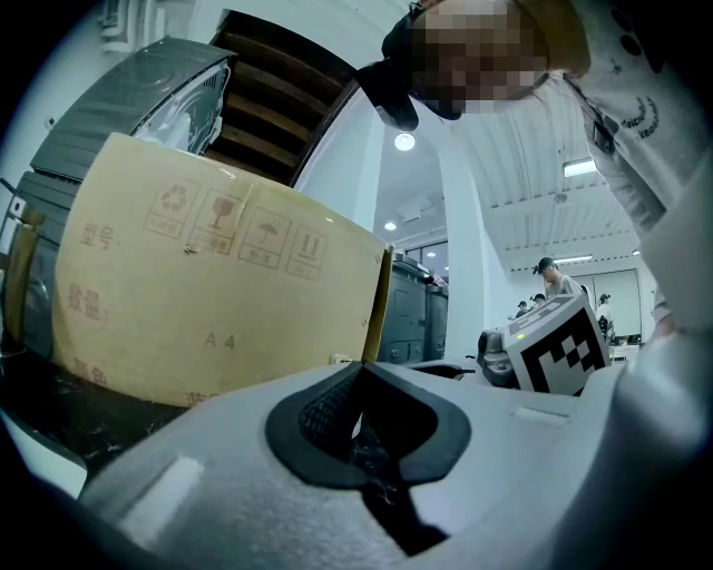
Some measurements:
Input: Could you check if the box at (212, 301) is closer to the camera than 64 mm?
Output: No
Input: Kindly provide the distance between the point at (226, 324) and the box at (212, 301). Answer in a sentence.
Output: The Euclidean distance from the point at (226, 324) to the box at (212, 301) measures 31 mm.
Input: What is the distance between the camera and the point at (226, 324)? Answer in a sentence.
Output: From the lens, the point at (226, 324) is about 162 mm away.
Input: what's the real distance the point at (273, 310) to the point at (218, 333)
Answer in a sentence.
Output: The segment joining the point at (273, 310) and the point at (218, 333) has a length of 71 mm.
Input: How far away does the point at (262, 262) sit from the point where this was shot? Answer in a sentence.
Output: From where the picture was taken, the point at (262, 262) is about 186 mm away.
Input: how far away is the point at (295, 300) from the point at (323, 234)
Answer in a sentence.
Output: The straight-line distance between the point at (323, 234) and the point at (295, 300) is 102 mm.
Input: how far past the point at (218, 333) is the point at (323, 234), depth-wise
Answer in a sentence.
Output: The difference in camera distance, the point at (323, 234) minus the point at (218, 333), is 82 mm.
